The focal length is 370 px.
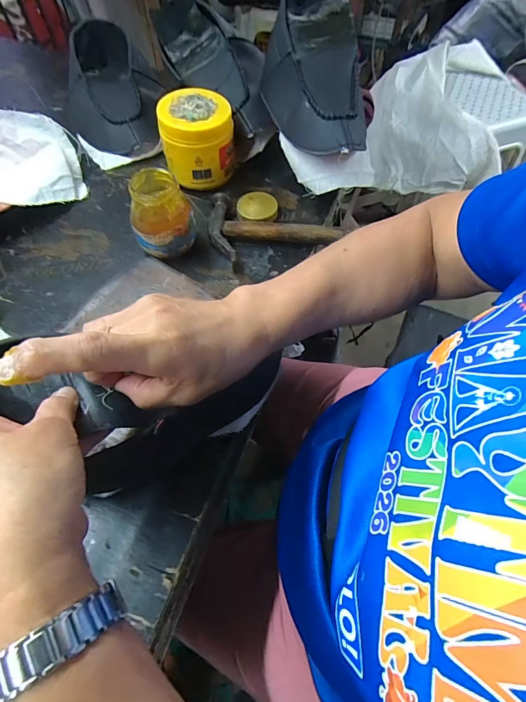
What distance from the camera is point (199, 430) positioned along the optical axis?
0.340 meters

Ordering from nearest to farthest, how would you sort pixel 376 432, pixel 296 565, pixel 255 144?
pixel 376 432
pixel 296 565
pixel 255 144

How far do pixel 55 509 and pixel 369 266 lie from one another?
0.268m

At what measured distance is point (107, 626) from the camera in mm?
162

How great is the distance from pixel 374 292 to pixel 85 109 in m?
0.545

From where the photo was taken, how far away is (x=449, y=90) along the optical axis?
0.906 meters

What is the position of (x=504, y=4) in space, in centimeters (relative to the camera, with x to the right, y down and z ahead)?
(72.6, -103.9, 110.2)

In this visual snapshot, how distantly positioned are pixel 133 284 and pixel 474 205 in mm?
334

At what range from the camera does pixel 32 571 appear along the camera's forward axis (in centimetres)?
15.0

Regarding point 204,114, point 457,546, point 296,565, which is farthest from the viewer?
point 204,114

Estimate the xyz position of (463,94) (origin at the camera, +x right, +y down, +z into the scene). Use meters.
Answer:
(0.495, -0.631, 0.904)

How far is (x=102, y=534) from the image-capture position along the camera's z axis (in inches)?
11.81

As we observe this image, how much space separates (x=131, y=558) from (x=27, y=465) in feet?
0.540

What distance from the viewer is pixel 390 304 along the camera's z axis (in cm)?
31.2

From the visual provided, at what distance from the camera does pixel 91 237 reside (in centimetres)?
47.7

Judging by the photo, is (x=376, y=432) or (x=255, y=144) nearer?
(x=376, y=432)

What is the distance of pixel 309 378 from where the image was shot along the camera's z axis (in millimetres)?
564

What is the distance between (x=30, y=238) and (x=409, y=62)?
94.5 cm

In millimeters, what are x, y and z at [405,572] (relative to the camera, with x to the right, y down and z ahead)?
(71, 110, 182)

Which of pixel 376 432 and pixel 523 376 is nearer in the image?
pixel 523 376

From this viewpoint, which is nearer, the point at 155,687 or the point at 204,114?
the point at 155,687

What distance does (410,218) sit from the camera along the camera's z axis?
0.320 metres

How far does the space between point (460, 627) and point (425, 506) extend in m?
0.051
